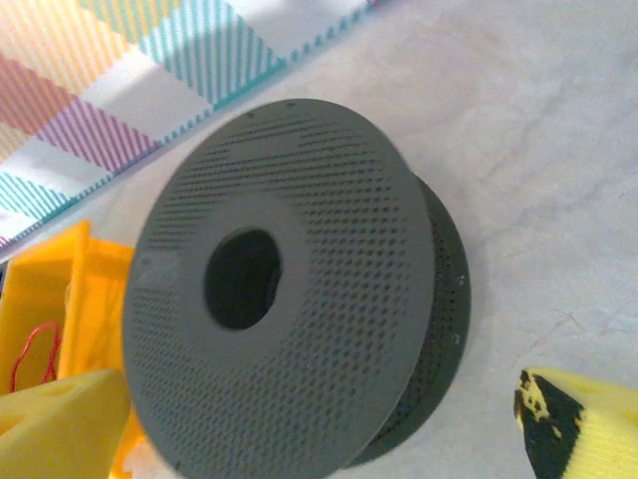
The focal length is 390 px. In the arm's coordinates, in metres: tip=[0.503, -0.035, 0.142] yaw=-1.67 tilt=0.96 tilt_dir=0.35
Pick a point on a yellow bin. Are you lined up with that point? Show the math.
Yellow bin: at (78, 266)
Going straight down, the gripper lands at: (406, 389)
Error right in the image ≈ -0.227 m
Error up in the image ≈ 0.081 m
Image right, in the arm's axes = (cos(yaw), sin(yaw)) = (cos(-1.67), sin(-1.67)) = (-0.099, -0.995)
Image up, in the arm's axes = (-sin(yaw), cos(yaw)) = (0.995, -0.099)
Move = error right × image right + error up × image up = -0.227 × (-0.099, -0.995) + 0.081 × (0.995, -0.099) = (0.103, 0.218) m
Target = tip + move = (0.503, -0.035) + (0.103, 0.218) = (0.606, 0.183) m
Length of the move = √(0.103² + 0.218²) = 0.241 m
Lined up (within 0.02 m)? 0.241 ≥ 0.02, so no
